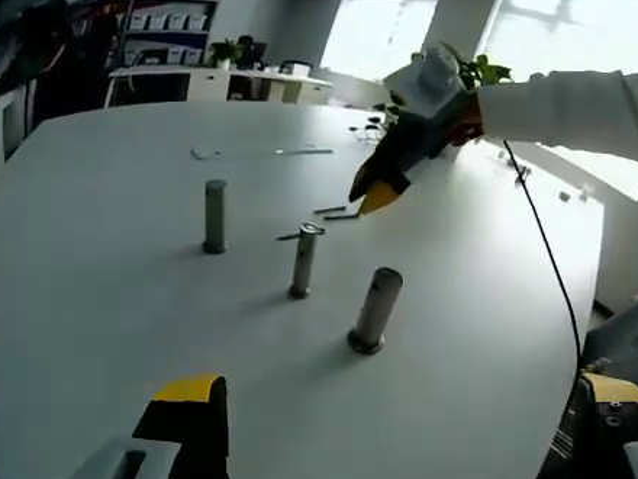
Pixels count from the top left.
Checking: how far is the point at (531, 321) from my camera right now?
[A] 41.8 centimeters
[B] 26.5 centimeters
[B]
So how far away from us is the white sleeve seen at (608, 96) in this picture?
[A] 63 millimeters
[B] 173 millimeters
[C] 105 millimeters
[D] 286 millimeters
[B]
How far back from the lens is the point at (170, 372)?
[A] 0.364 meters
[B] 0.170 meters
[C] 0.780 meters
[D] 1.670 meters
[B]
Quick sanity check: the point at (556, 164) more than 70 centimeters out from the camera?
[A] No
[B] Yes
[B]
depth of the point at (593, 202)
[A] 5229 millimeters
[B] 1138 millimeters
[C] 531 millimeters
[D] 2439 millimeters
[B]
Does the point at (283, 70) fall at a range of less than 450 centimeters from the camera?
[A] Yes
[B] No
[A]
